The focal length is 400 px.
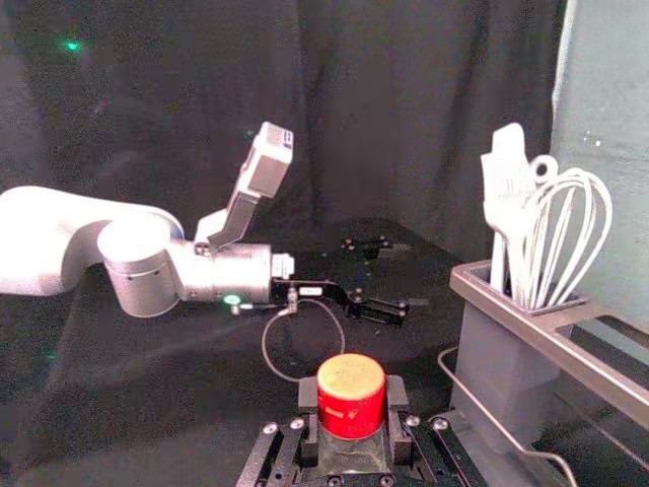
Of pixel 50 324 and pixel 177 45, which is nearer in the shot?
pixel 50 324

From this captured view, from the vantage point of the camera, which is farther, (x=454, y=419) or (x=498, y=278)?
(x=454, y=419)

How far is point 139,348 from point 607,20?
2.938 feet

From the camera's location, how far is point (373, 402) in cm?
14.4

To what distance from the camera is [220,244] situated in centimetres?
35.9

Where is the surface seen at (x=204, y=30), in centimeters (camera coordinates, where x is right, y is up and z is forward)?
(-19.9, 35.5, 65.9)

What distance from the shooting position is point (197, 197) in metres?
0.774

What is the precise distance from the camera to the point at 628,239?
712 millimetres

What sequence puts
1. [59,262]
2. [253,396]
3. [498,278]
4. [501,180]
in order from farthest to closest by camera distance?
[253,396]
[59,262]
[498,278]
[501,180]

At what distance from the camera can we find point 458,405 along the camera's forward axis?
1.057 feet

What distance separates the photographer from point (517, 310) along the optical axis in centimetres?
24.1

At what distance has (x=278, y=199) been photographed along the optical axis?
0.813m

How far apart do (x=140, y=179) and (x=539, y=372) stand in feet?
2.313

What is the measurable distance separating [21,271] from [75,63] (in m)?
0.461

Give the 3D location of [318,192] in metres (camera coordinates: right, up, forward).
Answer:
(-0.010, 0.109, 0.838)

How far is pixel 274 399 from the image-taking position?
39.0cm

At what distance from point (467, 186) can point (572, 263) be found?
657 mm

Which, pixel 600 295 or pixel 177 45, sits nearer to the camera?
pixel 177 45

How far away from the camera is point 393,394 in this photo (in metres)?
0.149

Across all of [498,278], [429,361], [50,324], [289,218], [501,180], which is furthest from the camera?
[289,218]

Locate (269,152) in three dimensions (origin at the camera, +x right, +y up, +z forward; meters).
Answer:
(-0.039, 0.066, 0.287)

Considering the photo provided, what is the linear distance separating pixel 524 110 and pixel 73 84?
0.819 metres

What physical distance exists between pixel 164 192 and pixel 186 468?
551mm
